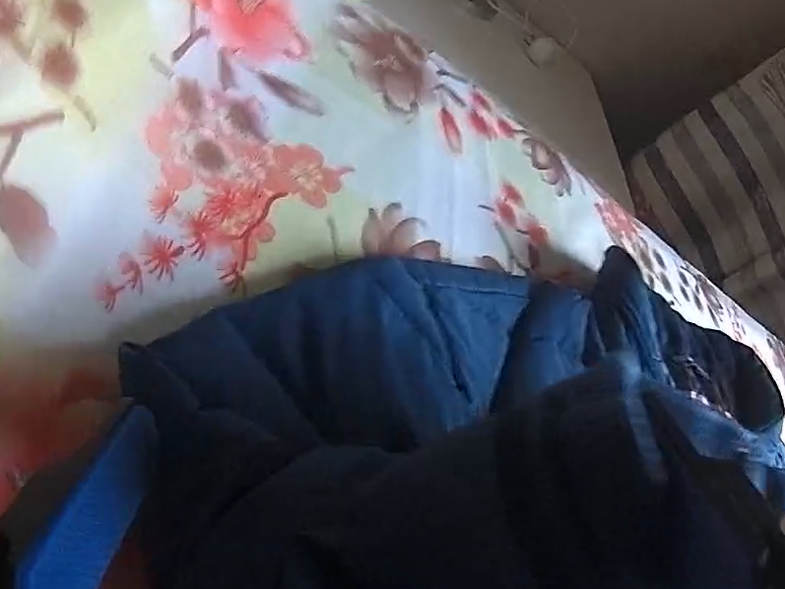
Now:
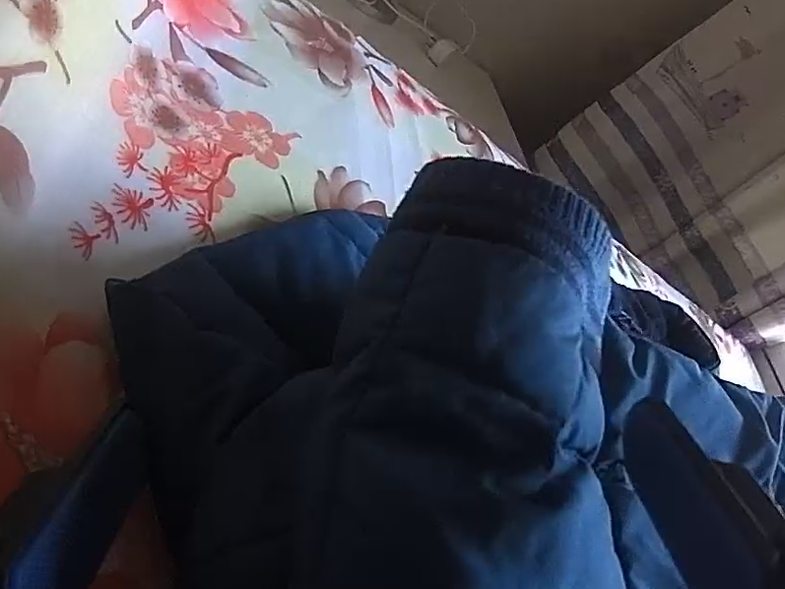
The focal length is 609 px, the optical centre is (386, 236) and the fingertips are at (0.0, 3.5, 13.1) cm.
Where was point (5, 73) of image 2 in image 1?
[13, 130]
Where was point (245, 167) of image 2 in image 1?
[288, 208]
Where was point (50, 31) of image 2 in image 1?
[66, 79]
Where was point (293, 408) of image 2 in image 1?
[297, 486]
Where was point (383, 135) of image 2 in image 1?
[448, 164]
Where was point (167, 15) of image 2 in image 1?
[216, 41]
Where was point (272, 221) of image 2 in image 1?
[311, 269]
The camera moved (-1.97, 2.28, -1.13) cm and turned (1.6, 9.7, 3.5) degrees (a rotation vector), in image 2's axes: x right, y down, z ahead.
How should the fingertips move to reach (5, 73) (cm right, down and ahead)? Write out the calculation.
In image 1: (13, 130)
Lens distortion: large, but it mostly cancels out here
Corrected for the turn = (13, 130) rotated by (-1.6, -9.7, -3.5) degrees = (-151, 164)
Shift in x = -151 − 5 = -156 px
Pixels from centre = -151 − 386 = -537 px
Depth = (focal length × move right − pixels from centre × move ahead) / shift = (609 × (-1.97) − (-537) × (-1.13)) / (-156) = (-1199.73 − 606.81) / (-156) = -1806.54 / (-156) = 11.6 cm
Right of the camera ≈ -8.7 cm
Down from the camera ≈ -3.7 cm
From the fingertips = (right, down, depth) − fingertips = (-8.7, -3.7, 11.6) − (0.0, 3.5, 13.1) = (-8.7, -7.2, -1.5) cm
Is that point where the fingertips would close? no
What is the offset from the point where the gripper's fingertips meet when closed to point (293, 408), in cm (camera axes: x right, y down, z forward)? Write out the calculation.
In image 1: (297, 486)
Lens distortion: too large to triangulate
Depth by eye ≈ 11.4 cm
Right of the camera = (x − centre x) × depth / focal length = (293 − 386) × 11.4 / 609 = -1.7 cm
Down from the camera = (y − centre y) × depth / focal length = (408 − 236) × 11.4 / 609 = 3.2 cm
From the fingertips = (right, down, depth) − fingertips = (-1.7, 3.2, 11.4) − (0.0, 3.5, 13.1) = (-1.7, -0.3, -1.7) cm
Is that point where the fingertips would close? yes
